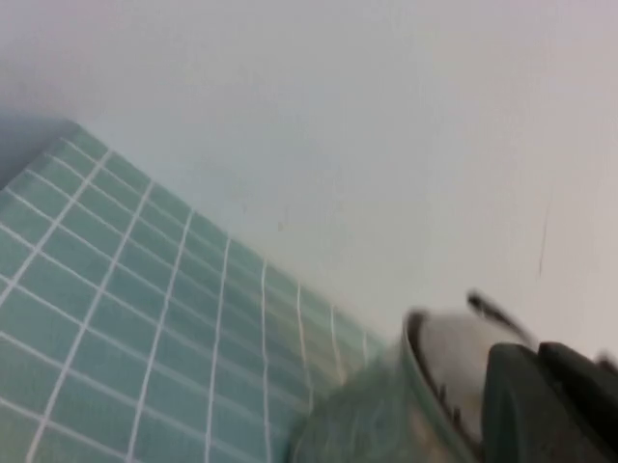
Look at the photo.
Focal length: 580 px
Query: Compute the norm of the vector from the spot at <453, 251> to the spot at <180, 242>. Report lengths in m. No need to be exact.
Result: 0.30
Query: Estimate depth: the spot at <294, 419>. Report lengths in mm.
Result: 439
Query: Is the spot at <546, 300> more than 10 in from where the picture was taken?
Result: Yep.
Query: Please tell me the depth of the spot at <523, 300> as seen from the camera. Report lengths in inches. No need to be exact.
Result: 27
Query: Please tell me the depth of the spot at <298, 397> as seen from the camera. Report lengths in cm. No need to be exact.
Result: 47
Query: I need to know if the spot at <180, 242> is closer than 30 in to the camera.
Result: Yep.
